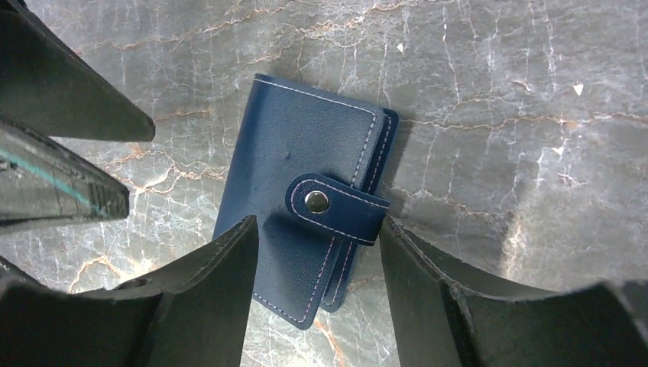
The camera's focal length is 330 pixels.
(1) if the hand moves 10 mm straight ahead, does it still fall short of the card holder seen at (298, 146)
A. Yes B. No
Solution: A
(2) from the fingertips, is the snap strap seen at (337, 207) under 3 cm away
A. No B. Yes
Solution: B
